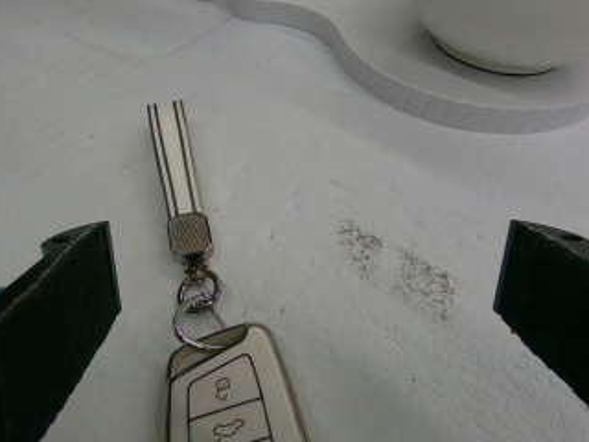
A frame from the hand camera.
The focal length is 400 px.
(1) quick check: pixel [527, 45] or pixel [554, 325] closer to cam?
A) pixel [527, 45]
B) pixel [554, 325]
Solution: B
(2) quick check: pixel [383, 350] or pixel [67, 223] closer to cam?
A) pixel [383, 350]
B) pixel [67, 223]
Solution: A
(3) quick check: pixel [571, 23] or pixel [148, 264] closer to cam?
A) pixel [571, 23]
B) pixel [148, 264]
Solution: B
(4) what depth is pixel [172, 137] at
A) 0.483m
B) 0.287m
C) 0.811m
D) 0.171m
Solution: D
